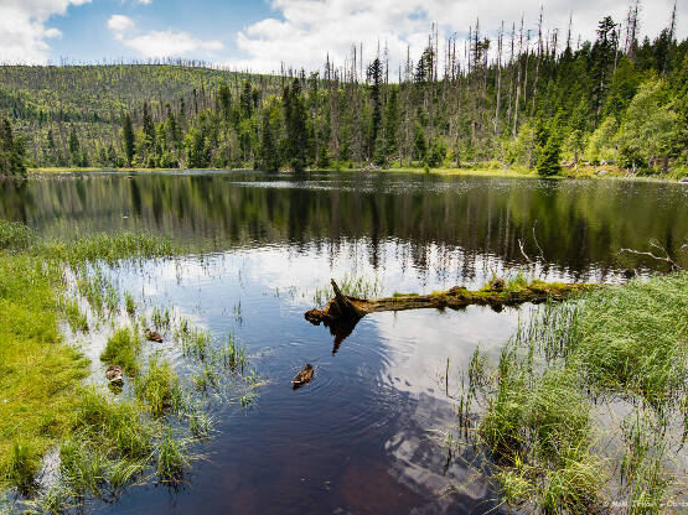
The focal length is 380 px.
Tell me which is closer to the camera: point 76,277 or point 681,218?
point 76,277

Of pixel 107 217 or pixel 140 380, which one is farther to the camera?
pixel 107 217

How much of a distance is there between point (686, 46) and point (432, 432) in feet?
363

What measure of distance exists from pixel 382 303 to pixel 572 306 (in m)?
6.41

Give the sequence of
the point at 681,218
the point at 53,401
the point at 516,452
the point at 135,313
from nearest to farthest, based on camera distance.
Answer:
the point at 516,452
the point at 53,401
the point at 135,313
the point at 681,218

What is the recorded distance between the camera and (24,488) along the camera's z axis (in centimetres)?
594

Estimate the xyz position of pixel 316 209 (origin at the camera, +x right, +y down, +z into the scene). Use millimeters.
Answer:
(-2813, -4967, 39234)

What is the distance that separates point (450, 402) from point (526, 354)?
3.26 metres

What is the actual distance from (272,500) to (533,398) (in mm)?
4985

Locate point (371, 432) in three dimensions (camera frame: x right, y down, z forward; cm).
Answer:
(55, 352, 757)

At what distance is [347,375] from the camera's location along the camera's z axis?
972 cm

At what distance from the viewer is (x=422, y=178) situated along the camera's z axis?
7277 centimetres

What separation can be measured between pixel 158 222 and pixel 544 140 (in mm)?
72981

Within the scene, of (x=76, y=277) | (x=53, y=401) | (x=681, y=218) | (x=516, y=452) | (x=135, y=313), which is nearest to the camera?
(x=516, y=452)

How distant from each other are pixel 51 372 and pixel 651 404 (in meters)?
13.4

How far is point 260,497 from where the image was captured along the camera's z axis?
239 inches

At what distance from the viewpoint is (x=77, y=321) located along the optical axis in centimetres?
1241

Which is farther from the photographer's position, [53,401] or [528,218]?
[528,218]

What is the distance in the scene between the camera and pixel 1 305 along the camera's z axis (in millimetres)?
11788

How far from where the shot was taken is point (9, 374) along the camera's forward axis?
8.62 m

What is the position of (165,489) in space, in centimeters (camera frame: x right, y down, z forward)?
(-290, 378, 617)

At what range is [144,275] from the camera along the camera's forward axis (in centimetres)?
1862

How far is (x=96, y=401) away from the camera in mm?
7735
